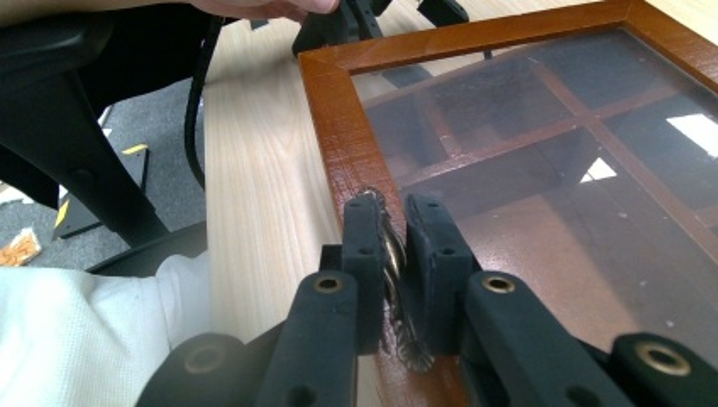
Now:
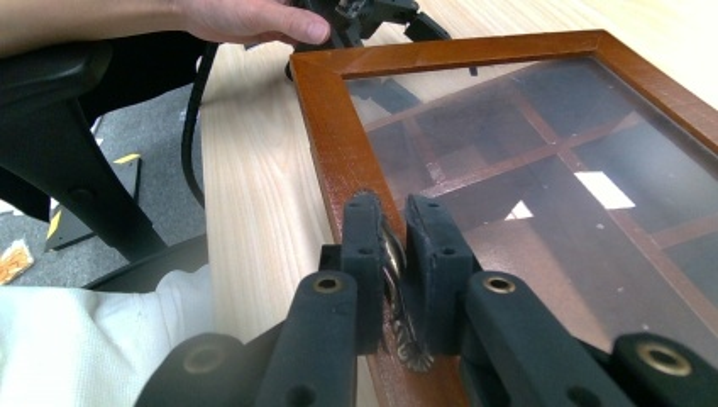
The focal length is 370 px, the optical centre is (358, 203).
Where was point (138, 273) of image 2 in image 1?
[139, 259]
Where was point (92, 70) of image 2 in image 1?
[90, 43]
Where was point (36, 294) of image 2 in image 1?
[31, 274]
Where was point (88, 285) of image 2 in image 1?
[89, 270]
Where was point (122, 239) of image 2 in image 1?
[125, 225]
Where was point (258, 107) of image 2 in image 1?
[263, 87]
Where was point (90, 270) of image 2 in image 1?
[96, 259]
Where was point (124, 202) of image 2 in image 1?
[129, 189]
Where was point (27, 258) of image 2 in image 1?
[35, 246]
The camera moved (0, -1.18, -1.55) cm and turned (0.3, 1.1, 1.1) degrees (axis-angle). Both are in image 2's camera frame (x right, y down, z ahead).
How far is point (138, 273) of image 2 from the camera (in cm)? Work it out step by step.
Match in image 1: (139, 259)
Lens distortion: small
With the camera's turn undone = (139, 259) rotated by (-0.3, -1.1, -1.1) degrees = (130, 266)
Shift in x = 130 - 138 = -8 px, too small to triangulate
Depth ~ 46.1 cm
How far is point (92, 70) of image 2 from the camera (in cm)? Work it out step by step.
Match in image 1: (90, 43)
Lens distortion: small
With the camera's turn undone = (90, 43) rotated by (-0.3, -1.1, -1.1) degrees = (77, 48)
Shift in y = 48 - 70 = -22 px
Pixels from centre = 48 - 203 = -155 px
Depth = (focal length * move down - pixels from centre * move ahead) / shift = (370 * (-1.18) - (-155) * (-1.55)) / (-22) = (-436.6 - 240.25) / (-22) = -676.85 / (-22) = 30.8 cm
